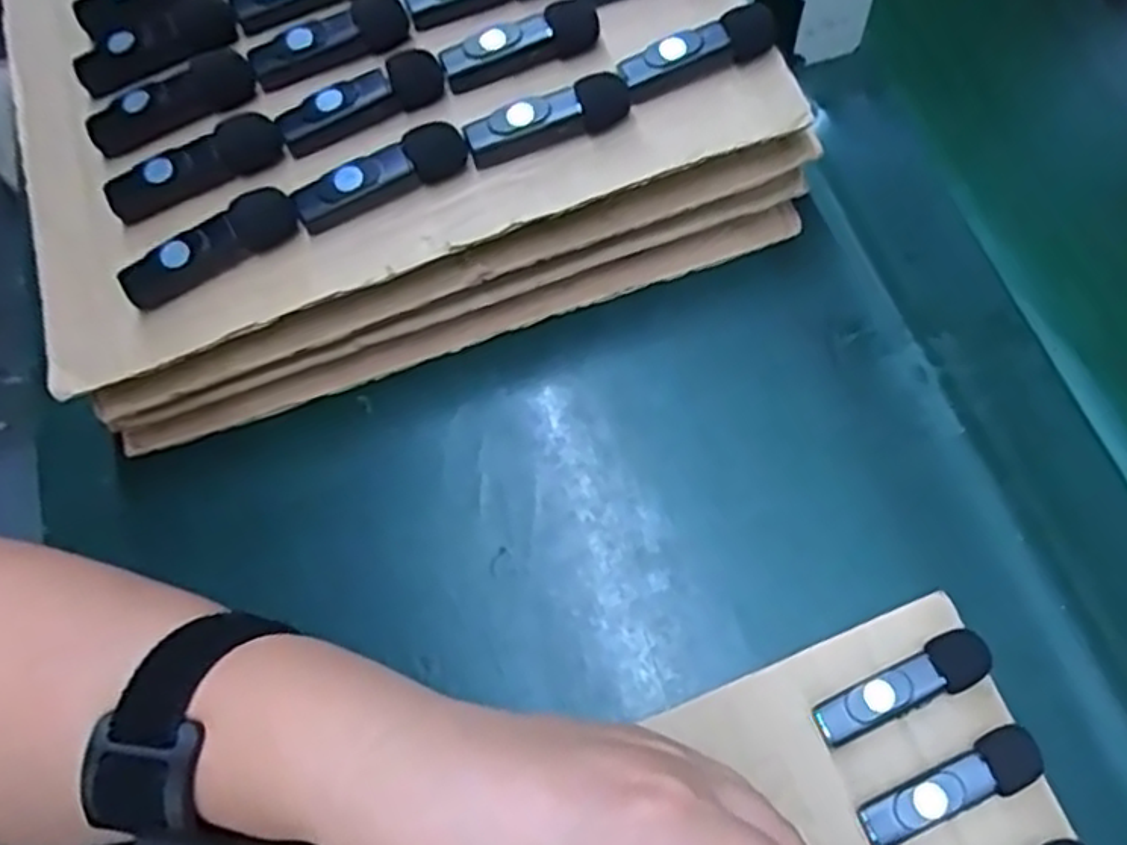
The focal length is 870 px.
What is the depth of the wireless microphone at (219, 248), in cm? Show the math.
Edges: (123, 290), (294, 203)
True size across the view ≈ 6.9 cm
Apparent size = √((294 - 123)² + (290 - 203)²) = 192 px
Depth = focal length · true size / apparent size = 870 · 6.9 / 192 = 31.3 cm
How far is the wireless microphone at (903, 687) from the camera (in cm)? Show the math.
Edges: (816, 724), (988, 647)
True size across the view ≈ 6.6 cm
Apparent size = √((988 - 816)² + (724 - 647)²) = 188 px
Depth = focal length · true size / apparent size = 870 · 6.6 / 188 = 30.5 cm
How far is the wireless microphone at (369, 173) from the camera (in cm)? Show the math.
Edges: (297, 210), (464, 139)
True size across the view ≈ 6.7 cm
Apparent size = √((464 - 297)² + (210 - 139)²) = 181 px
Depth = focal length · true size / apparent size = 870 · 6.7 / 181 = 32.2 cm
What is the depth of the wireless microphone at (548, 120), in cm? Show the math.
Edges: (469, 148), (629, 91)
True size across the view ≈ 6.5 cm
Apparent size = √((629 - 469)² + (148 - 91)²) = 170 px
Depth = focal length · true size / apparent size = 870 · 6.5 / 170 = 33.3 cm
